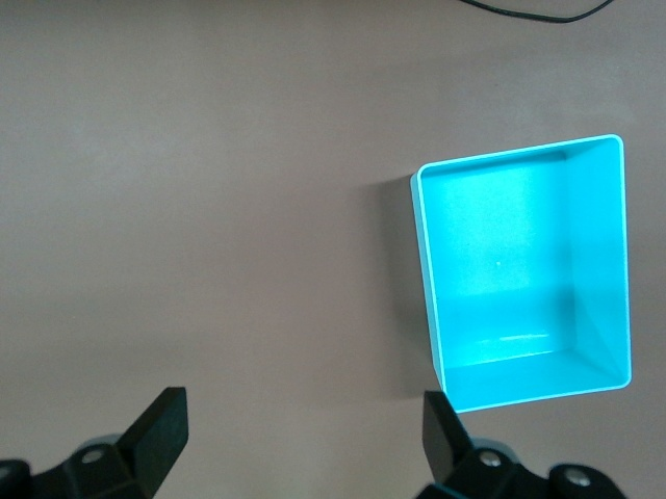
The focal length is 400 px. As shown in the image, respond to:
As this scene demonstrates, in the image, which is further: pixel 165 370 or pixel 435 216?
pixel 165 370

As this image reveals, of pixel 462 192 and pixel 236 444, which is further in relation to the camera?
pixel 236 444

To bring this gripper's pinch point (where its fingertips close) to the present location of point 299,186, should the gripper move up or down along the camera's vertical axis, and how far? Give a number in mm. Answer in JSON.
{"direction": "up", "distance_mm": 151}

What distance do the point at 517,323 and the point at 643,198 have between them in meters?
0.254

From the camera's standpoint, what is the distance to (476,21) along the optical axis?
1.755 feet

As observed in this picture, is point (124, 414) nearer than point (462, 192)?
No

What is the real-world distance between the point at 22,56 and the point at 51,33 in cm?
5.1

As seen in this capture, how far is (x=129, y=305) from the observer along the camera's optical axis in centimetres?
59.7

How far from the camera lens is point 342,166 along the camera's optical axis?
0.566 m

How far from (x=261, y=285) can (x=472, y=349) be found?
334 mm

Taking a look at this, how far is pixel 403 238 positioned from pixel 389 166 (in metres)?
0.104

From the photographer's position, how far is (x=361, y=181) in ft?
1.868

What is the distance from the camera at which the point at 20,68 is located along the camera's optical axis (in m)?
0.540

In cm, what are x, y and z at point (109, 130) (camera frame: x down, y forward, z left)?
(-16.8, 55.5, 31.3)

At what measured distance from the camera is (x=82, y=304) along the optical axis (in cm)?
59.6

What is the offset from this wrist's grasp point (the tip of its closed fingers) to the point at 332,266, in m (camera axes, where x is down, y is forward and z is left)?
(-0.037, 0.426, -0.006)

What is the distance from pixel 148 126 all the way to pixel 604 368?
28.13 inches

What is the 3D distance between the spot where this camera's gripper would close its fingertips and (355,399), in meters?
0.495

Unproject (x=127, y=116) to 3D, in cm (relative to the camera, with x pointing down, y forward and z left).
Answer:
(-18.6, 55.2, 28.7)

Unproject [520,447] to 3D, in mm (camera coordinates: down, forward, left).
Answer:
(316, 642, -298)

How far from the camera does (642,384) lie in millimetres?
625

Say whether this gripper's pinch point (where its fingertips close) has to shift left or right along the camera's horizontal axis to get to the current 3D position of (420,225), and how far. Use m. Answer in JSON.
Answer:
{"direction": "right", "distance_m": 0.121}

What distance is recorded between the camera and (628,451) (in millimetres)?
644

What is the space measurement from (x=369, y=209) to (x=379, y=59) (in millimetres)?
203

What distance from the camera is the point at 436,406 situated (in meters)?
0.132
